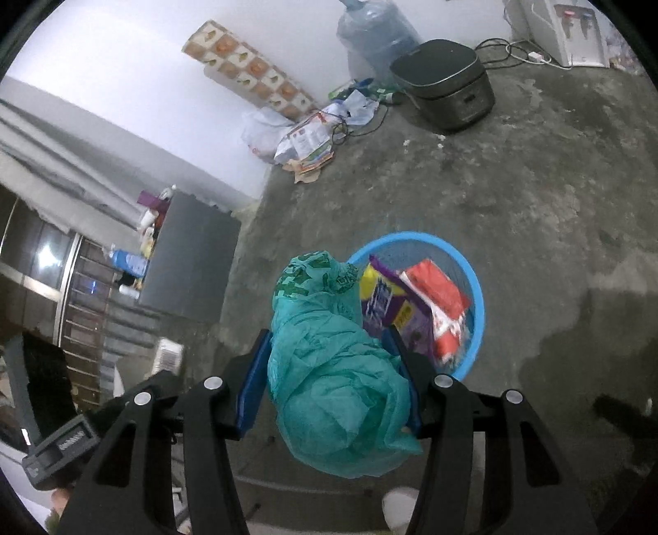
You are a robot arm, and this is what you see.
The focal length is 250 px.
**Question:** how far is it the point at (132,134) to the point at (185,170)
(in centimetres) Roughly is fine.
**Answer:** 34 centimetres

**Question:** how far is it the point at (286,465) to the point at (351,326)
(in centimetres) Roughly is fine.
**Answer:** 79 centimetres

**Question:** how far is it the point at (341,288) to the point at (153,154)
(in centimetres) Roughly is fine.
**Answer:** 125 centimetres

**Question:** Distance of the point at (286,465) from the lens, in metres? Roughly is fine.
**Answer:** Close to 0.62 metres.

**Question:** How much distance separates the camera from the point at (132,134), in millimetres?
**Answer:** It's 744 millimetres away.

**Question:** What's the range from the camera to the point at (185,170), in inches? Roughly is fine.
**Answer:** The depth is 40 inches.

